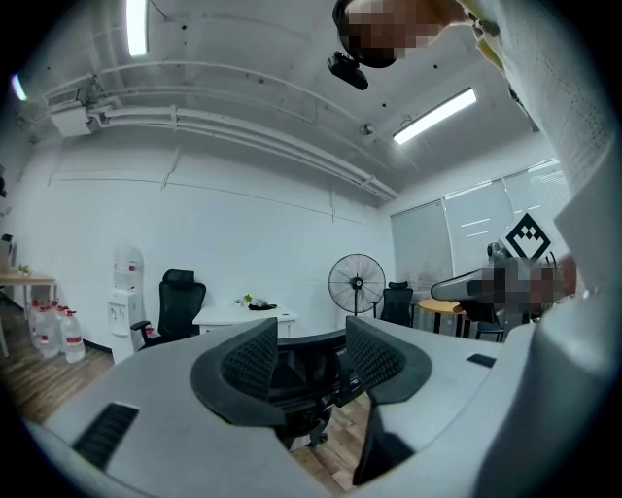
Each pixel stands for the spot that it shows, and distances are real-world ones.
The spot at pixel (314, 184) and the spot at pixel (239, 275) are 2.01m apart.
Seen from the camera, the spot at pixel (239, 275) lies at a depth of 1.73m.
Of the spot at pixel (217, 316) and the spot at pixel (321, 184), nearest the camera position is the spot at pixel (217, 316).
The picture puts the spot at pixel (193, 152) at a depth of 1.64m.
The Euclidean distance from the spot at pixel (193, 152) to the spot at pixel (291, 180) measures 1.62m.
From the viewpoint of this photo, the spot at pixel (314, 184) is 2.63m away.
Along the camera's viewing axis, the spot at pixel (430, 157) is 2.44m out.
